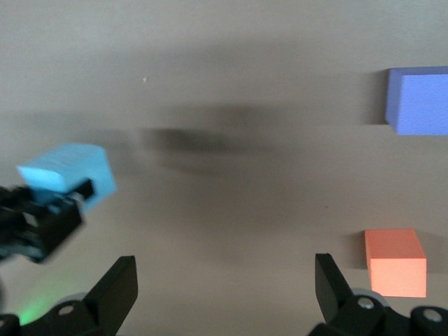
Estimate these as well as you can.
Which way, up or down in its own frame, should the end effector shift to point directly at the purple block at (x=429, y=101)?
up
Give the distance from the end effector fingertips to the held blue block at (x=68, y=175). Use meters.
0.237
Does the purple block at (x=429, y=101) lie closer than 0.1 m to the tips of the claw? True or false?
false
